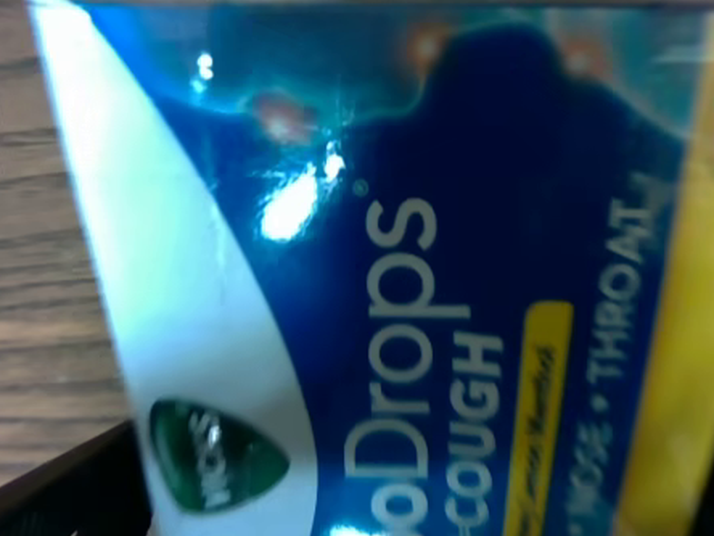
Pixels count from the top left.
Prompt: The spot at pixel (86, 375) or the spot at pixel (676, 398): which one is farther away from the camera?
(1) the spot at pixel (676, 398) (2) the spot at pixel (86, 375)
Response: 2

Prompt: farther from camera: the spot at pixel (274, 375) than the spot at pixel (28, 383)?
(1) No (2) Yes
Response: 1

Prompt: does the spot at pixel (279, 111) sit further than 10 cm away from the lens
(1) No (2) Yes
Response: 1

